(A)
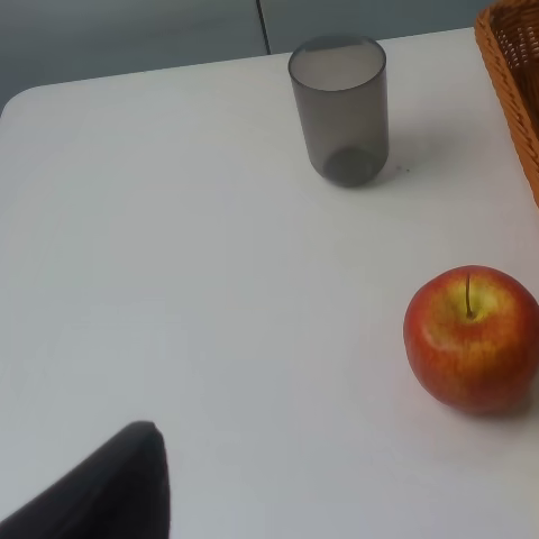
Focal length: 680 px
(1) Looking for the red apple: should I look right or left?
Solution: right
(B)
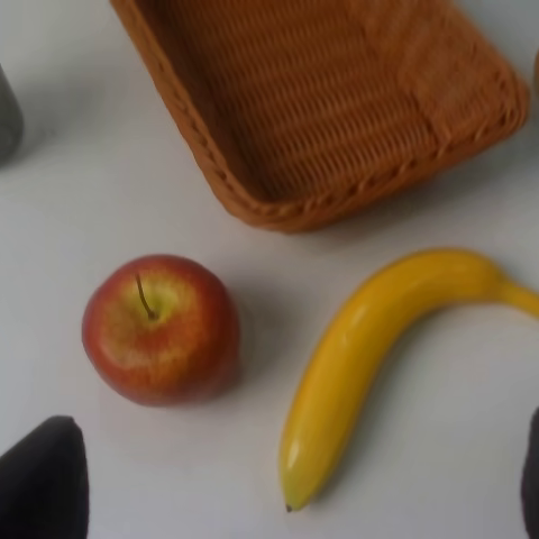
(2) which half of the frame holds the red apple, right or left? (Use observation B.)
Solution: left
